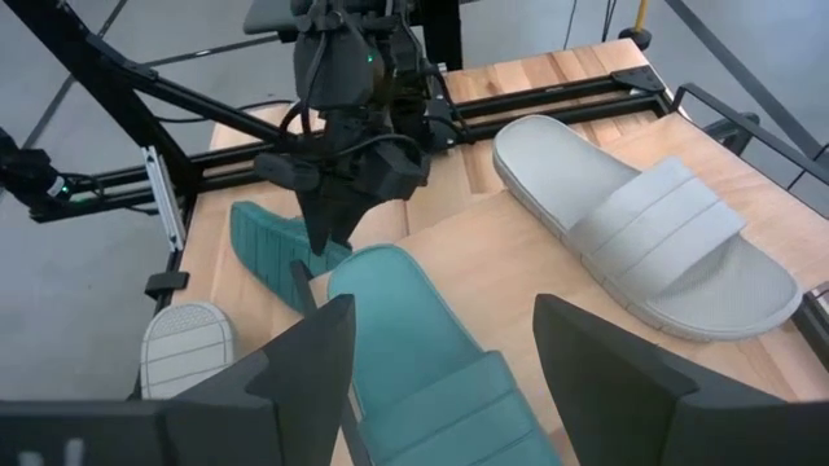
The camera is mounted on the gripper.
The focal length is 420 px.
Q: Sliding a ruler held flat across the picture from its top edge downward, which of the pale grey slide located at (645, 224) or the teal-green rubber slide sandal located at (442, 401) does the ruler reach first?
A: the pale grey slide
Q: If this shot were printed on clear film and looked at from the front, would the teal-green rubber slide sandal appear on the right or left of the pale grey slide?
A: left
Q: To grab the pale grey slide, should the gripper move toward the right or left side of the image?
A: right
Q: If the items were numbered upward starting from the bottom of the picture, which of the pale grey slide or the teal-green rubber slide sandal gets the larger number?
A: the pale grey slide
